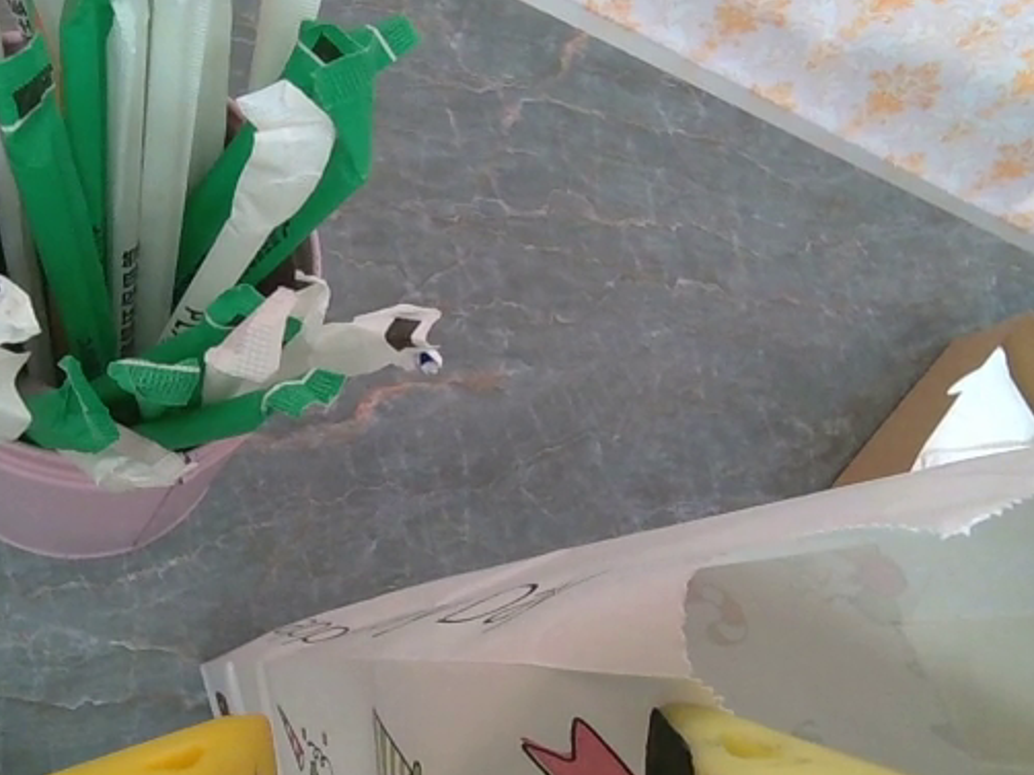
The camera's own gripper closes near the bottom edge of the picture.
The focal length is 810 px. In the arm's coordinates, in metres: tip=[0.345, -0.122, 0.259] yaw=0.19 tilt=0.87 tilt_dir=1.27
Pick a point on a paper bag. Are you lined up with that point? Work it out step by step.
Paper bag: at (403, 761)
Where the gripper would land, going straight down: (164, 709)
Offset right in the picture ≈ 0.011 m
Offset up in the picture ≈ -0.005 m
Picture right, in the arm's axes = (cos(yaw), sin(yaw)) = (cos(0.19), sin(0.19)) = (0.982, 0.189)
Picture up, in the arm's axes = (-sin(yaw), cos(yaw)) = (-0.189, 0.982)
Move = offset right · picture right + offset up · picture up = 0.011 · (0.982, 0.189) + (-0.005) · (-0.189, 0.982) = (0.012, -0.003) m
Target = tip + move = (0.345, -0.122) + (0.012, -0.003) = (0.357, -0.125) m
Length of the move = √(0.012² + (-0.003)²) = 0.012 m
Lined up (within 0.02 m)? 0.012 < 0.02, so yes
